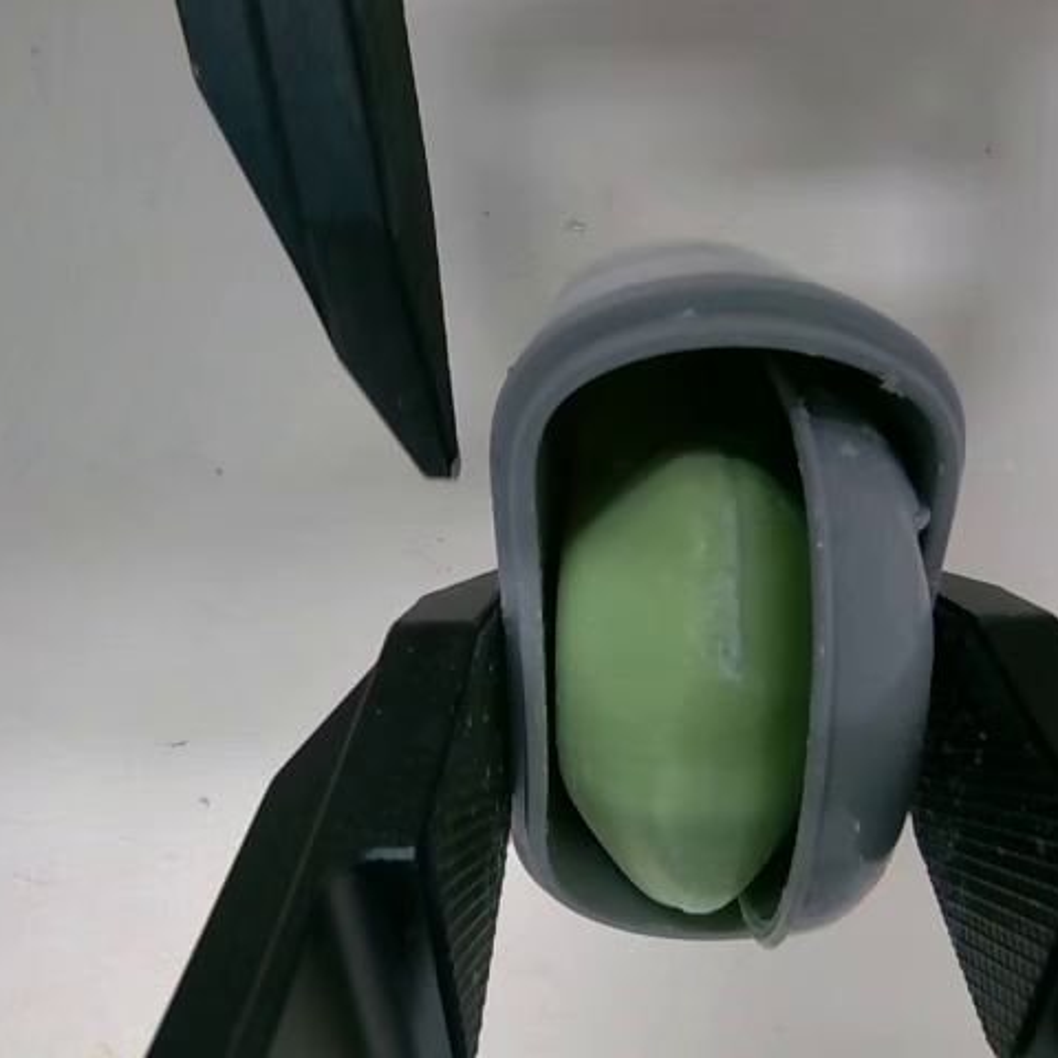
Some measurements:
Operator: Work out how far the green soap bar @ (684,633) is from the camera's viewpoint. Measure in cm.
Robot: 6.6 centimeters
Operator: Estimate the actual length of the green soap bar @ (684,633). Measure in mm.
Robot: 40 millimeters
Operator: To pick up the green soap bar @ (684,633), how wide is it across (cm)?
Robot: 2.1 centimeters
